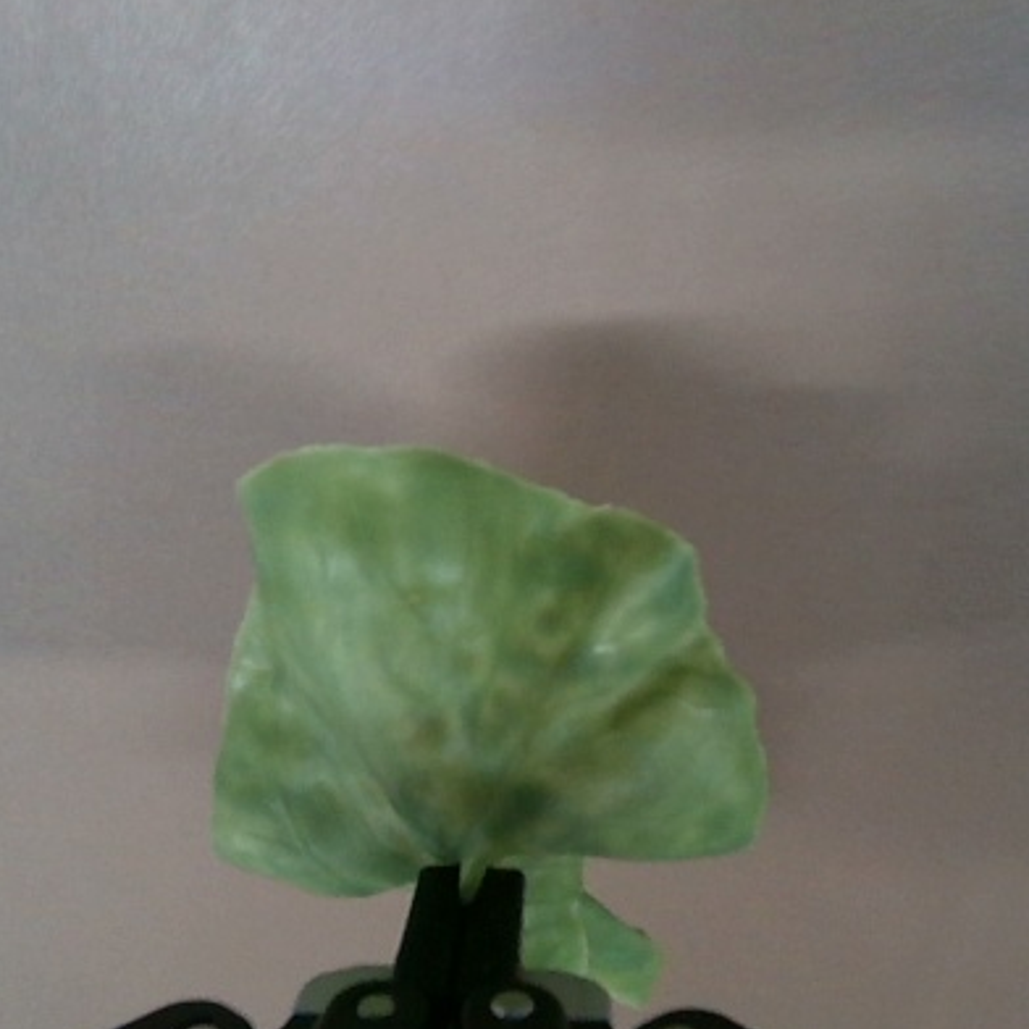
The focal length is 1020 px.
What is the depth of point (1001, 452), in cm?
22.4
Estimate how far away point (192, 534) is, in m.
0.245
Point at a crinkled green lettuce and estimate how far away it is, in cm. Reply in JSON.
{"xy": [481, 678], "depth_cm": 15.0}
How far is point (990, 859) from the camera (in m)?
0.279
